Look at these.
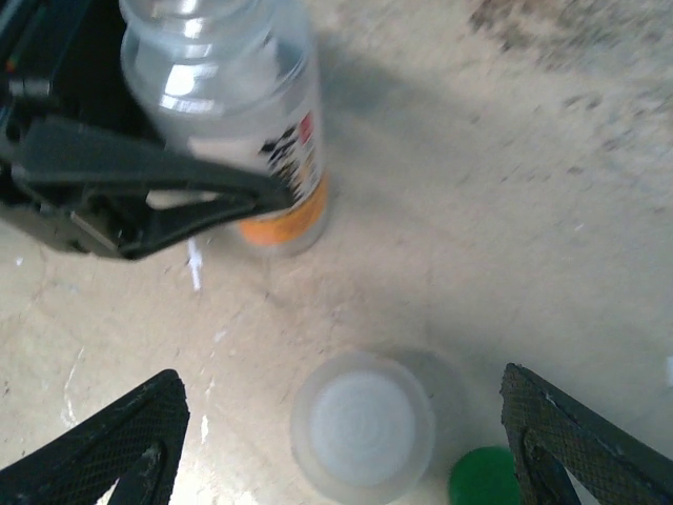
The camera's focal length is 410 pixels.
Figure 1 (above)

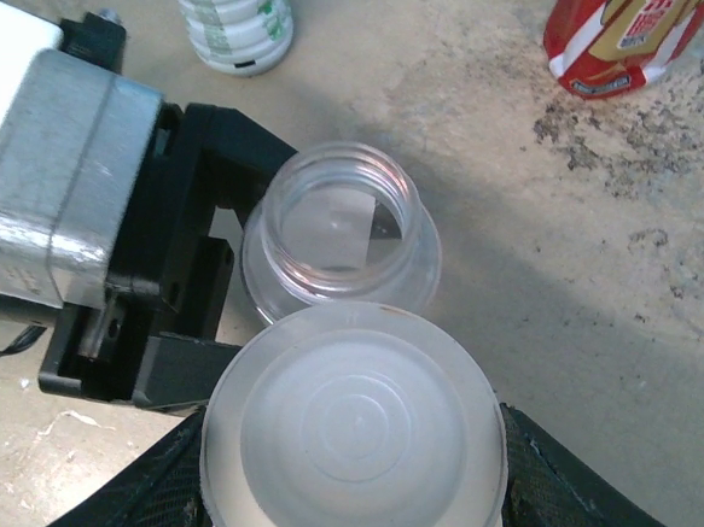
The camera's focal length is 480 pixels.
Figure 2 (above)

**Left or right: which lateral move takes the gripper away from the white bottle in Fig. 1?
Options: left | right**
right

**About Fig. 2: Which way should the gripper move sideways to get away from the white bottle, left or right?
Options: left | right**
right

